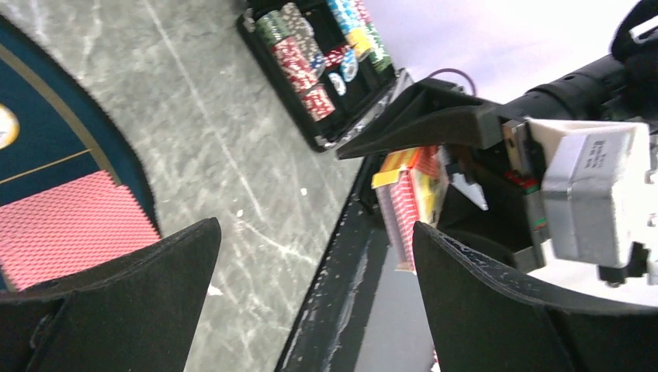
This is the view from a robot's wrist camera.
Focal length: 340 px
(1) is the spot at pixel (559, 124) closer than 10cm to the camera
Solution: no
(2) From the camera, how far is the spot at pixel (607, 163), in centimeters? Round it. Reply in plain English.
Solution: The spot at pixel (607, 163) has a depth from the camera of 12cm.
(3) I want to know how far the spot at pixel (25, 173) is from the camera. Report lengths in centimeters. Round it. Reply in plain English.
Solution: Seen from the camera, the spot at pixel (25, 173) lies at a depth of 25cm.
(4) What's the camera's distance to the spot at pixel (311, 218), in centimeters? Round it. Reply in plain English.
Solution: The spot at pixel (311, 218) is at a depth of 46cm.
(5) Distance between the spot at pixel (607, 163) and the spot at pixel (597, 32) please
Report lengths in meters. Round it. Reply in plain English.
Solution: Straight-line distance, the spot at pixel (607, 163) to the spot at pixel (597, 32): 0.65m.
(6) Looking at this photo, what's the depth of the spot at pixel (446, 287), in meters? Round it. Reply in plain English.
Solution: The depth of the spot at pixel (446, 287) is 0.11m.
